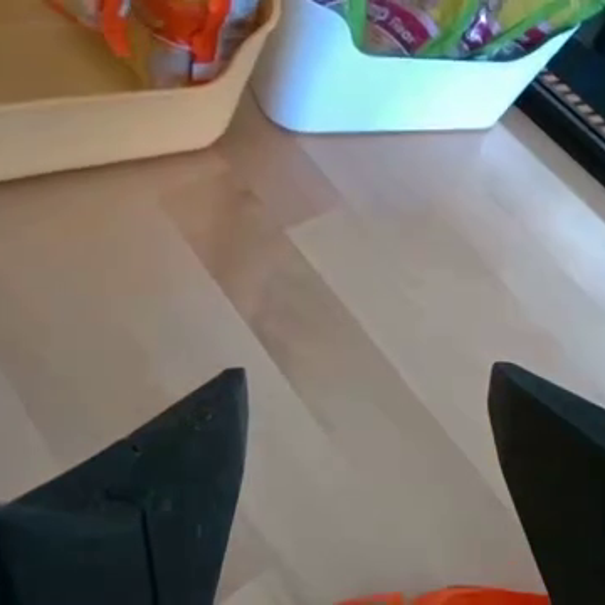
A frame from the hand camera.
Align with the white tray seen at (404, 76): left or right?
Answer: right
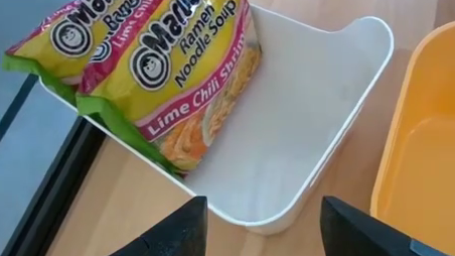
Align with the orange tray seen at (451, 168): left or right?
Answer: right
